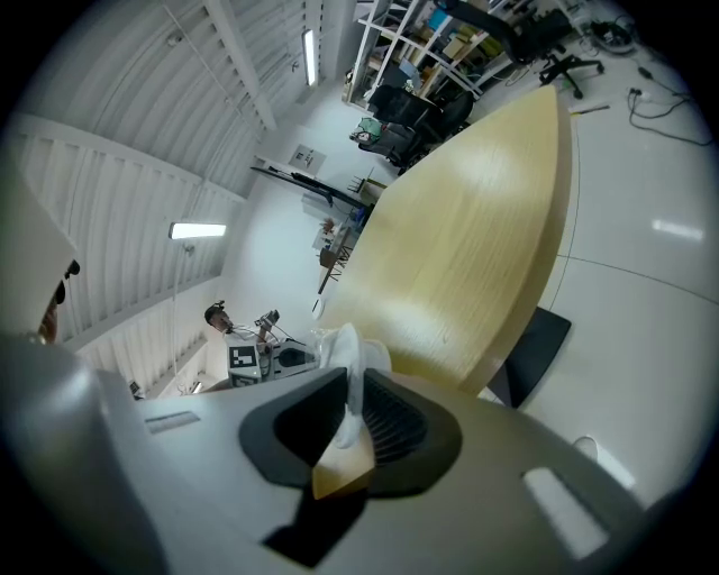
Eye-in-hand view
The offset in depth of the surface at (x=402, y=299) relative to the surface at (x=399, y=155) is -148 cm.
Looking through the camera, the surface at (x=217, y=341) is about 335 cm away.
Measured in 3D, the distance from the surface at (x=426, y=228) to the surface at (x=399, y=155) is 211 cm.
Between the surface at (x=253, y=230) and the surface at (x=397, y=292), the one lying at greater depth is the surface at (x=253, y=230).
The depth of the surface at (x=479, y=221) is 12 cm.
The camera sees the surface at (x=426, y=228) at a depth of 20 cm.
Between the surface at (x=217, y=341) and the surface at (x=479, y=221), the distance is 503 cm.
